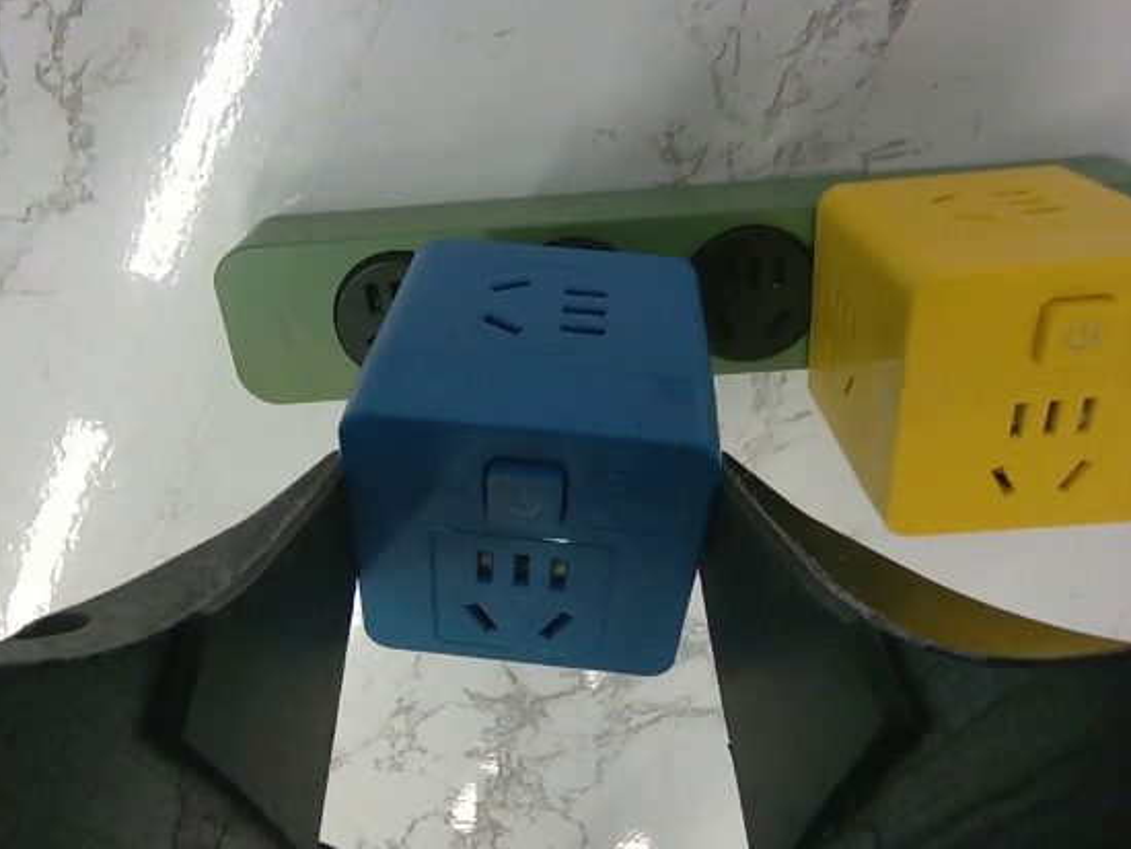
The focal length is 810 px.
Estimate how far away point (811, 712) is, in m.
0.085
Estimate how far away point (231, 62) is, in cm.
21.1
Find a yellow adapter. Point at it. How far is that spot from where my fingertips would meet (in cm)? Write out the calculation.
Where the fingertips would meet: at (528, 470), depth ~ 14.9 cm
Yellow adapter: at (1006, 356), depth ~ 14.5 cm
Forward = object depth - fingertip depth = 14.5 - 14.9 = -0.4 cm
Right of the fingertips ~ 8.7 cm
Down from the fingertips ~ -2.1 cm
Total distance = sqrt(forward**2 + right**2 + down**2) = sqrt((-0.4)**2 + 8.7**2 + (-2.1)**2) = 9.0 cm
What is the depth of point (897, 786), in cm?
6.5
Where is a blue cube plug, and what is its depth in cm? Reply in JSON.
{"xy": [531, 449], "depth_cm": 12.4}
